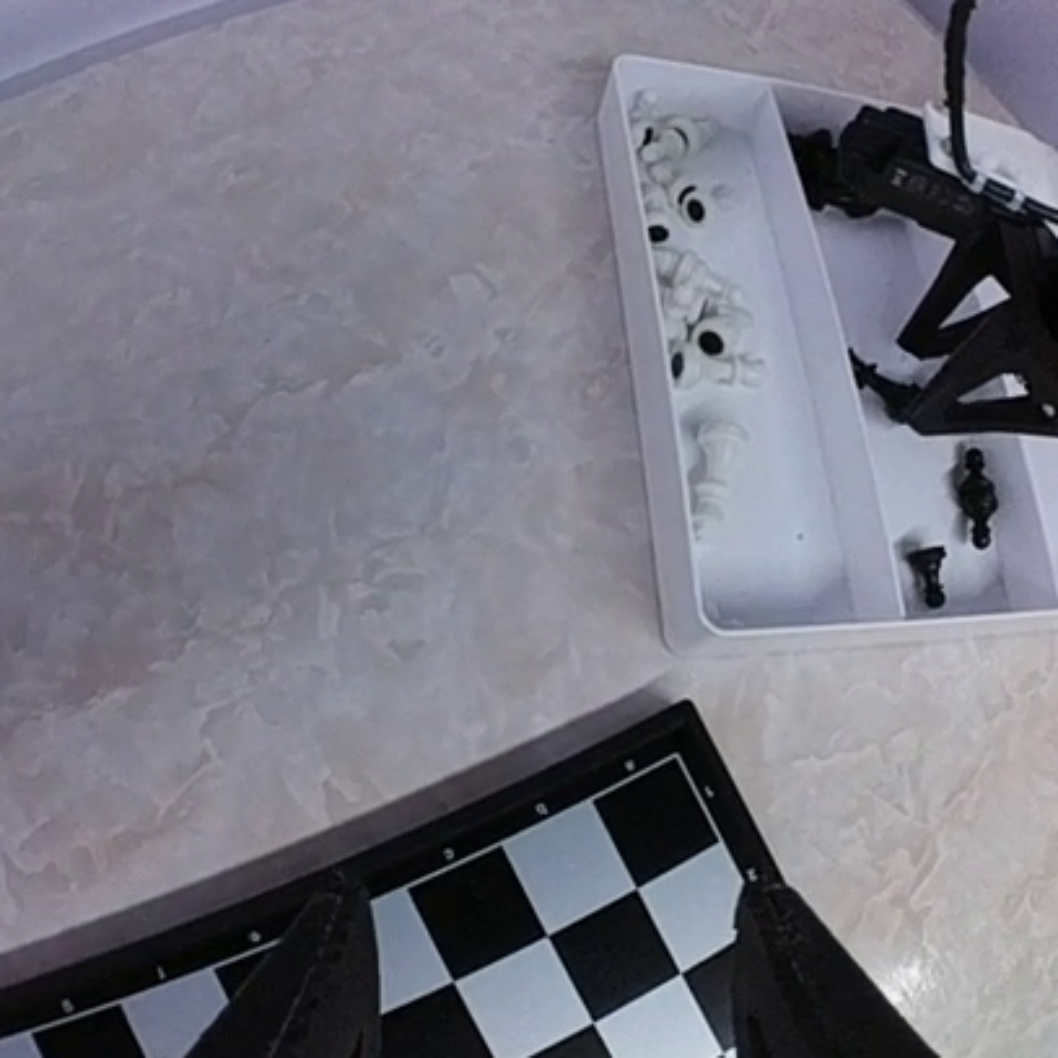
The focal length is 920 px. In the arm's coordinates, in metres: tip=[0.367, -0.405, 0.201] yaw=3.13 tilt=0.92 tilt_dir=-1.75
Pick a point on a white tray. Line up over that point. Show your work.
White tray: pixel (836, 488)
Where the gripper would land: (425, 905)
Offset right in the image: about 0.156 m
Offset up in the image: about 0.151 m
Image right, in the arm's axes = (cos(yaw), sin(yaw)) = (cos(3.13), sin(3.13)) = (-1.000, 0.012)
Image up, in the arm's axes = (-sin(yaw), cos(yaw)) = (-0.012, -1.000)
Move = offset right * image right + offset up * image up = 0.156 * (-1.000, 0.012) + 0.151 * (-0.012, -1.000) = (-0.158, -0.149) m
Target = tip + move = (0.367, -0.405) + (-0.158, -0.149) = (0.209, -0.554) m
Length of the move = sqrt((-0.158)^2 + (-0.149)^2) = 0.217 m
Lined up already (within 0.02 m)? 0.217 >= 0.02, so no
